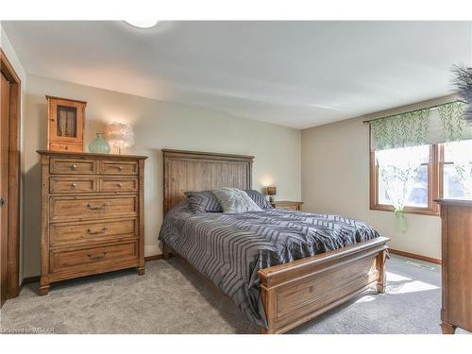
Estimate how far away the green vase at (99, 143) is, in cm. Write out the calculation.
Edges: (88, 147), (110, 147)
Real size ≈ 25.4 cm
Size in the image = 110 - 88 = 22 px
Focal length ≈ 230 px
Distance = focal length · real size / size in the image = 230 · 25.4 / 22 = 265.5 cm
